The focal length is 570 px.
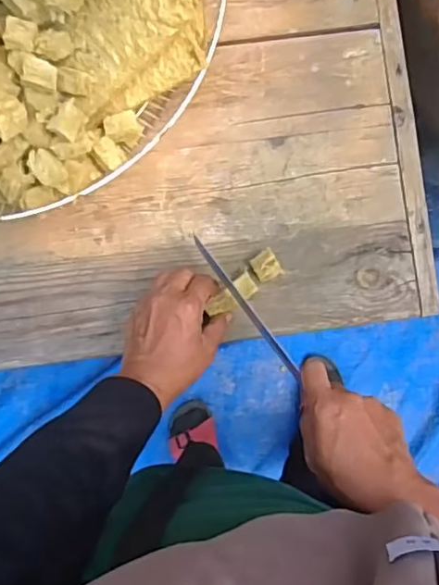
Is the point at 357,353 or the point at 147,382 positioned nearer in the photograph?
the point at 147,382

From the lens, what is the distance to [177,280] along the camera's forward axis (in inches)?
19.13

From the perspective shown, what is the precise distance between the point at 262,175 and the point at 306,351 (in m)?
0.78

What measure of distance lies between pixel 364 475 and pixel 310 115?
342 mm

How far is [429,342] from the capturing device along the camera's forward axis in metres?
1.28

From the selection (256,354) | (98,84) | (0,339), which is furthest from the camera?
(256,354)

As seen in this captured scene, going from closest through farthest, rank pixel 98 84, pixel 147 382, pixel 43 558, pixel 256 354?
1. pixel 43 558
2. pixel 147 382
3. pixel 98 84
4. pixel 256 354

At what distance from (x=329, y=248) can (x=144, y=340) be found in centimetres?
20.0

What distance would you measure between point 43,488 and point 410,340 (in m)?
1.09

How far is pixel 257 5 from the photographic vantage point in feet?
1.84

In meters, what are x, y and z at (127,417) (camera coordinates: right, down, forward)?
(-0.064, 0.088, 0.404)

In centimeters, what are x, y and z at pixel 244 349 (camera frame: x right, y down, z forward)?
(5.7, 12.5, 124.4)

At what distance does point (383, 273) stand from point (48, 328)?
0.32 metres

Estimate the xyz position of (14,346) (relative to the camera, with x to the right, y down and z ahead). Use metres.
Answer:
(-0.190, 0.050, 0.541)

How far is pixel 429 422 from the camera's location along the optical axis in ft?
4.11

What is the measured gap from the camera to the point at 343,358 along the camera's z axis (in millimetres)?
1252

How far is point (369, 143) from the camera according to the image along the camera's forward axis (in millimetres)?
547

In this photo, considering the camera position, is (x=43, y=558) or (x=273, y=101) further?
(x=273, y=101)

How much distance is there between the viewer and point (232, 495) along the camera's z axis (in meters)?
0.43

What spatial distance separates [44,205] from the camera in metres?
0.51

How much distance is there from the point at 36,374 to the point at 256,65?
917 mm

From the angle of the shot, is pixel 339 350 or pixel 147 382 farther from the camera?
pixel 339 350

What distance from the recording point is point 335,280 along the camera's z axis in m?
0.54
